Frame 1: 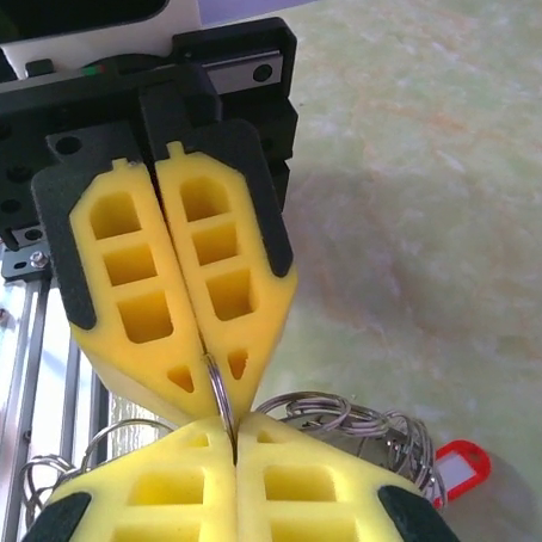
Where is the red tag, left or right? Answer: right
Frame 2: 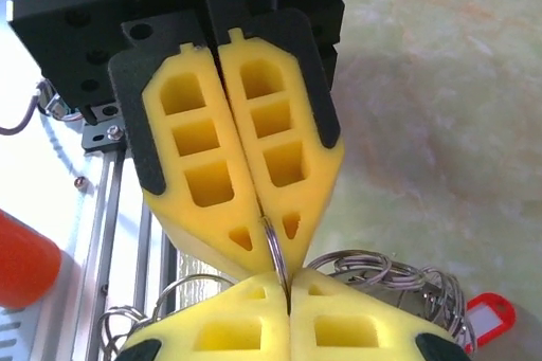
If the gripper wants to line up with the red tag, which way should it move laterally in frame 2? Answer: right
